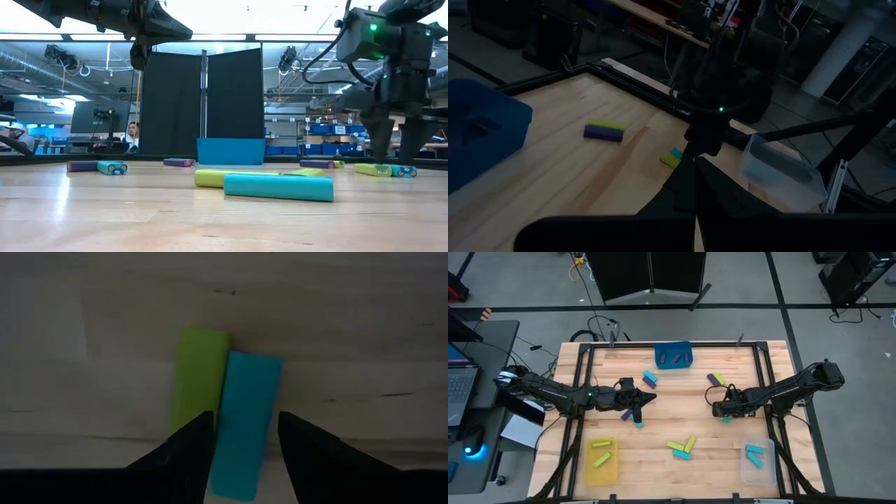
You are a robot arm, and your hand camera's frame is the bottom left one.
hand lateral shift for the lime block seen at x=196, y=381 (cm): left by 2.5
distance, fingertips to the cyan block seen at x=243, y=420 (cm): 0.2
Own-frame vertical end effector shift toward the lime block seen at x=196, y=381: up
